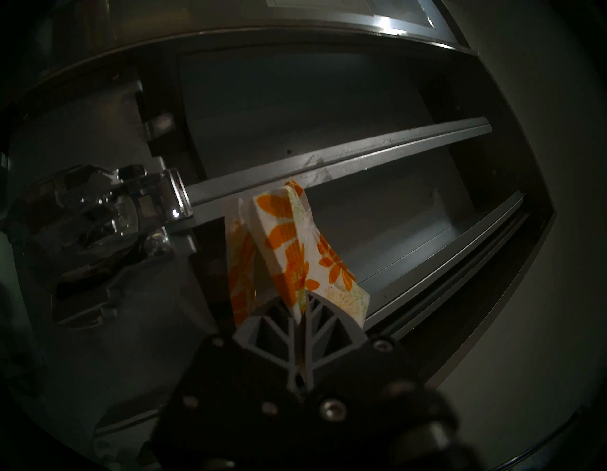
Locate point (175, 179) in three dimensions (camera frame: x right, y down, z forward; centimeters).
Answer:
(-6.4, -2.8, 11.4)

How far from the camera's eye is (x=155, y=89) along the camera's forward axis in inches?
5.84

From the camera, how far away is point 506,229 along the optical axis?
251mm

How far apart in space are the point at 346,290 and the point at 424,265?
0.299 feet

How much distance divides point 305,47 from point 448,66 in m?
0.272

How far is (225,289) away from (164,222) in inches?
1.87

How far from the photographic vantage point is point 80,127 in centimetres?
11.0

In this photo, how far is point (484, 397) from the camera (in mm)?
227

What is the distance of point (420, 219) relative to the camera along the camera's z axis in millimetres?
306

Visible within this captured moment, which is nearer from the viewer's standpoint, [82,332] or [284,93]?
[82,332]

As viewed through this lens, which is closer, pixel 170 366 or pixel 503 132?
pixel 170 366

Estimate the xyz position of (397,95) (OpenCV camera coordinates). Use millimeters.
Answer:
(154, -217, 336)

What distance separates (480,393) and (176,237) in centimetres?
36.0

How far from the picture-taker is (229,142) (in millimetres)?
234

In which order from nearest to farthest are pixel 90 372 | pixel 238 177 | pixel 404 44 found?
pixel 90 372 → pixel 238 177 → pixel 404 44

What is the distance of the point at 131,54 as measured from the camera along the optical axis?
0.383ft

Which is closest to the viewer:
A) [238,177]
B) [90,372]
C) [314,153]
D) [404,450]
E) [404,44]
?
[404,450]

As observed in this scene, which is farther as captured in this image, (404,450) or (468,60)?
(468,60)

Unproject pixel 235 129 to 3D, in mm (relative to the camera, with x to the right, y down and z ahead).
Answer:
(-68, -111, 238)

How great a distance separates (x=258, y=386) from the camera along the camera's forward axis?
2.20 inches

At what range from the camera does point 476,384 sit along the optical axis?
22.5 centimetres

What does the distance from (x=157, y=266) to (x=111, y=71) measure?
0.132 metres

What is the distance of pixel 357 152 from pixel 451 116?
0.292 m
